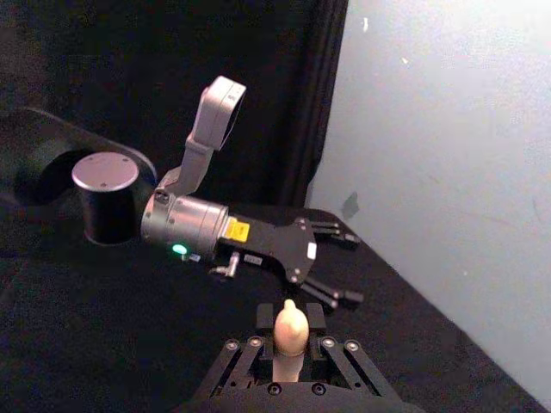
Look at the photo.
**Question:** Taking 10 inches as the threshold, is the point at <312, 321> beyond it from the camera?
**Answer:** no

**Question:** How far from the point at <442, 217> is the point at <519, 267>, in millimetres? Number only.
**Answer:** 139

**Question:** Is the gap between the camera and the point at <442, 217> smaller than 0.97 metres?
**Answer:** yes

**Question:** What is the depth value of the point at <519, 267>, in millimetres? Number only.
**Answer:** 425

